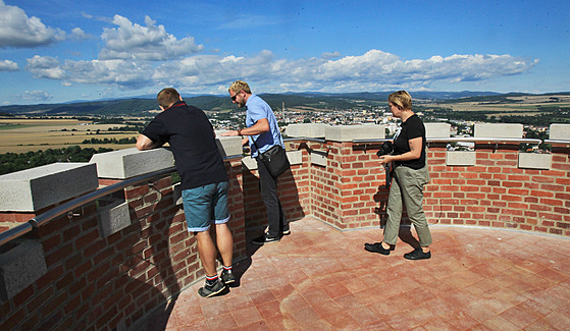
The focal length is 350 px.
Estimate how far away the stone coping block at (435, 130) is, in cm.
485.5
